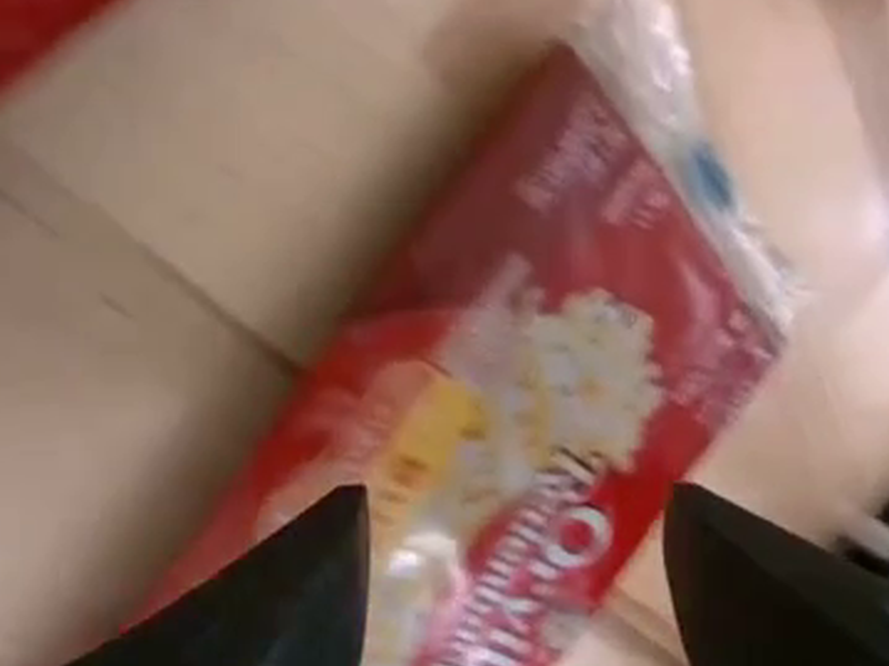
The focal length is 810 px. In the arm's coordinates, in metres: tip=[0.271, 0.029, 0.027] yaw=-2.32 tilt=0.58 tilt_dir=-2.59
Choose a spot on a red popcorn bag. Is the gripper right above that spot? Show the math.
Red popcorn bag: at (516, 461)
Where the gripper would land: (425, 419)
Error right in the picture: about 0.019 m
Error up in the picture: about -0.016 m
Picture right, in the arm's axes = (cos(yaw), sin(yaw)) = (cos(-2.32), sin(-2.32)) = (-0.681, -0.732)
Picture up, in the arm's axes = (-sin(yaw), cos(yaw)) = (0.732, -0.681)
Move = error right * picture right + error up * picture up = 0.019 * (-0.681, -0.732) + (-0.016) * (0.732, -0.681) = (-0.025, -0.003) m
Goal = tip + move = (0.271, 0.029) + (-0.025, -0.003) = (0.246, 0.026) m
Distance to move = sqrt((-0.025)^2 + (-0.003)^2) = 0.025 m
Lined up (within 0.02 m)? 0.025 >= 0.02, so no
